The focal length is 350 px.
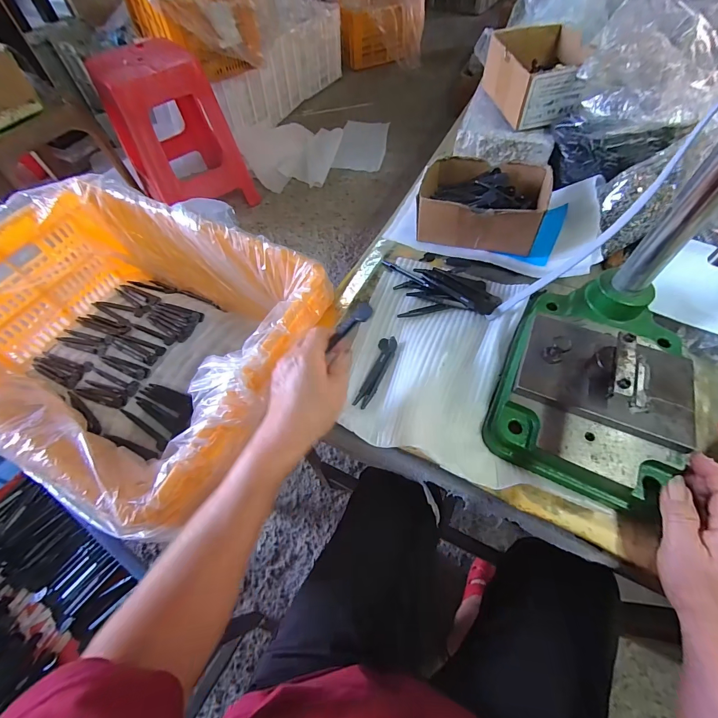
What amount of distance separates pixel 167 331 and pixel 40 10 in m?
1.623

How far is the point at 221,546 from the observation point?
25.2 cm

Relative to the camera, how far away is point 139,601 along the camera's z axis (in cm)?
23.9

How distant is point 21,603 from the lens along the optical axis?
47.6 centimetres

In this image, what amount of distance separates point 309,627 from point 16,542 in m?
0.447

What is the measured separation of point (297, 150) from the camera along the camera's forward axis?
1.505 metres

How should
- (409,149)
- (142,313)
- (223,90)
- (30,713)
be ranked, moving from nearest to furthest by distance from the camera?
(30,713)
(142,313)
(223,90)
(409,149)

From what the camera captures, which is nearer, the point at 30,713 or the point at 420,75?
the point at 30,713

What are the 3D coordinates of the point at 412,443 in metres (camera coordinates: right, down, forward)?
(0.050, 0.079, 0.331)

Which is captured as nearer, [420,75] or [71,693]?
[71,693]

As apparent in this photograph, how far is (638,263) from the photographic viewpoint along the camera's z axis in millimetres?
354

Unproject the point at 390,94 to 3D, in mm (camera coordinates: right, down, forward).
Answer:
(166, -1376, 1830)

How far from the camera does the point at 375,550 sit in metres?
0.431

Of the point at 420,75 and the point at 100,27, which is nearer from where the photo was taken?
the point at 100,27

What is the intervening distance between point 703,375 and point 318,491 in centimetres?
73.3

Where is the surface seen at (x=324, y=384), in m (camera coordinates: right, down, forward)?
(-0.029, 0.022, 0.296)

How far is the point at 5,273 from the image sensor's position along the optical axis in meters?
0.517

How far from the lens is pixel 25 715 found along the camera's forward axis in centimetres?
18.5

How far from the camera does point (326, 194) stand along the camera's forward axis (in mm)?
1412

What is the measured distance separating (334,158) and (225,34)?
52.7cm

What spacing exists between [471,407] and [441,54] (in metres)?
2.507

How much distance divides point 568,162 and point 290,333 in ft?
1.522

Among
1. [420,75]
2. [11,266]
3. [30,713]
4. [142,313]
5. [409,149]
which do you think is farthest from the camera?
[420,75]
